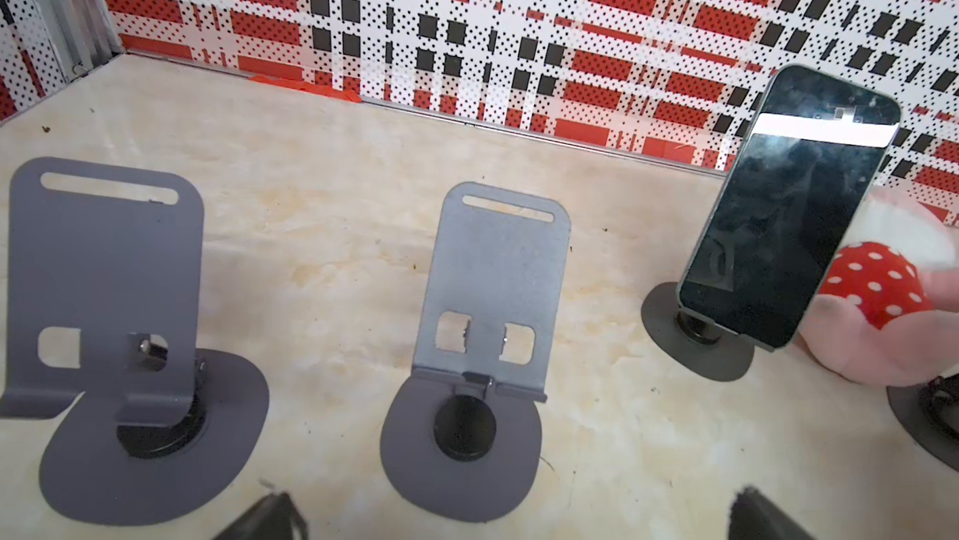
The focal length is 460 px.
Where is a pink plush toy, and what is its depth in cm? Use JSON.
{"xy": [883, 328], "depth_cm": 30.1}
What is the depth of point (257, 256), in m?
0.301
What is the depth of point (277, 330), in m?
0.265
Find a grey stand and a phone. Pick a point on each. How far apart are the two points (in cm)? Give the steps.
Grey stand: pixel (463, 424), depth ≈ 24.2 cm
Phone: pixel (824, 127), depth ≈ 25.9 cm
Gap across the image ≈ 25.3 cm
Depth gap = 25.9 − 24.2 = 1.7 cm
Distance = √(gap across the image² + depth gap²) = √(25.3² + 1.7²) = 25.4 cm
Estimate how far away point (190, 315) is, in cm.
17.2
